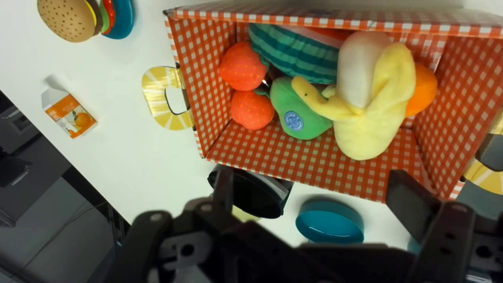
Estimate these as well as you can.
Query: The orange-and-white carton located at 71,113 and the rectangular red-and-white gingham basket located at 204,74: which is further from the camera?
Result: The farther one is the orange-and-white carton.
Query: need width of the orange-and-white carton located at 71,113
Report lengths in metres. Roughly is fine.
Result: About 0.05 m.
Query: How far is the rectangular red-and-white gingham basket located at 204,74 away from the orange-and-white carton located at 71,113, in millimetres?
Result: approx 368 mm
